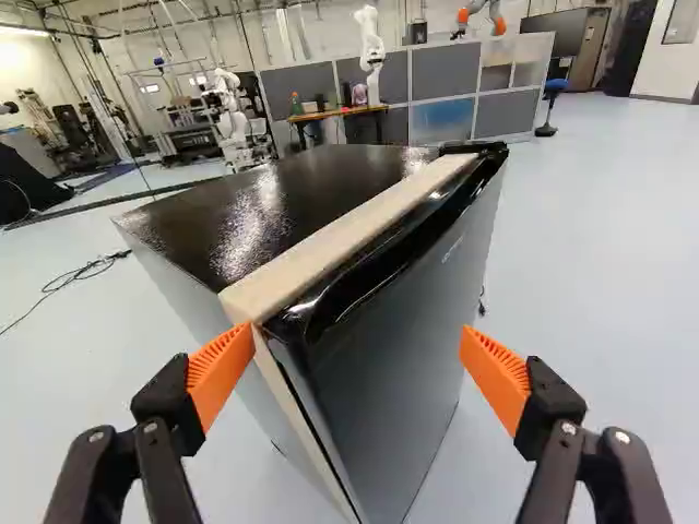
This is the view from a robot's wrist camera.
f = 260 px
The camera is separated from the surface at (x=634, y=264) by 1.361 m.
The distance from the camera to the surface at (x=203, y=465) is 0.792 m.
The real-world distance between the surface at (x=263, y=242) and the surface at (x=482, y=468) is approximately 0.855 m.
Along the camera's viewing axis, the surface at (x=263, y=242) is 0.252 m out.
The surface at (x=203, y=465) lies at a distance from the surface at (x=422, y=115) of about 3.812 m.
From the camera's viewpoint, the farther of the surface at (x=482, y=468) and the surface at (x=422, y=115) is the surface at (x=422, y=115).
